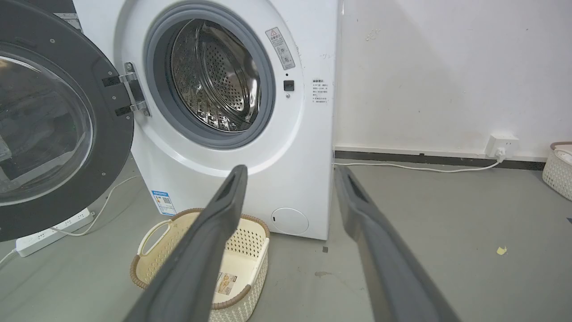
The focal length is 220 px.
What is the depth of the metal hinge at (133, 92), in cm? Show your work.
True size ~ 11.6 cm
Edges: (124, 64), (139, 110)
Size in pixels = sqrt((139 - 124)**2 + (110 - 64)**2) = 48 px
Depth = focal length * true size / size in pixels = 220 * 11.6 / 48 = 53.2 cm
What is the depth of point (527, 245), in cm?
60.4
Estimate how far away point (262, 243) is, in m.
0.601
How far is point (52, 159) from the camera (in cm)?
43.6
